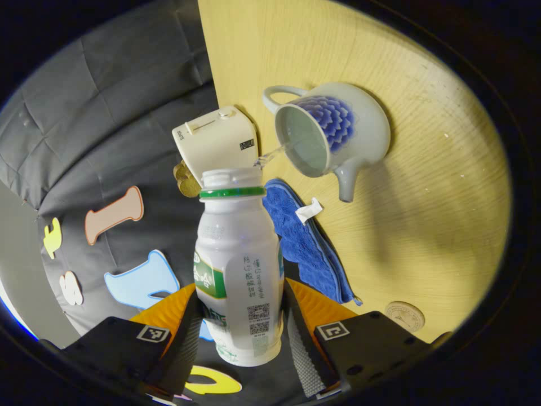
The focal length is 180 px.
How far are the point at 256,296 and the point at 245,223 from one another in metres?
0.047

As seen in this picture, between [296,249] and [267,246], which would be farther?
[296,249]

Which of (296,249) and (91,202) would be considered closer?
(296,249)

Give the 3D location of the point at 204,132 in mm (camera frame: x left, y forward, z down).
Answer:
(120, 302, -155)

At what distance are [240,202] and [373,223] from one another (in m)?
0.170

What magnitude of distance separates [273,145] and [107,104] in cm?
73.7

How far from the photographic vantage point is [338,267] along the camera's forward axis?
0.937ft

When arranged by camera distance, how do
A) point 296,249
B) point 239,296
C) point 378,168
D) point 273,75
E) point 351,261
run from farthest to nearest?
point 296,249
point 351,261
point 273,75
point 378,168
point 239,296

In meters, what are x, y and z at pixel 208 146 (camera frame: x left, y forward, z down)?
(0.114, 0.310, -0.122)

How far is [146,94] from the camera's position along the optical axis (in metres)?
0.438

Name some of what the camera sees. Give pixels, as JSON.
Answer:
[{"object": "smooth plastic water bottle", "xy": [239, 265]}]

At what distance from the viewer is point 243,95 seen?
290 mm

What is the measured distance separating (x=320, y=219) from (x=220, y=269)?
0.828ft

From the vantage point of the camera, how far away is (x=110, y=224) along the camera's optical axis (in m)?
0.438

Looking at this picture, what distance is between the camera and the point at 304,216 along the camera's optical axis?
0.290 meters

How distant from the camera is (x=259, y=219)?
0.308 ft

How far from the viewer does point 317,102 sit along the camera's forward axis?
0.089m

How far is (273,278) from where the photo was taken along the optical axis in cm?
9.2
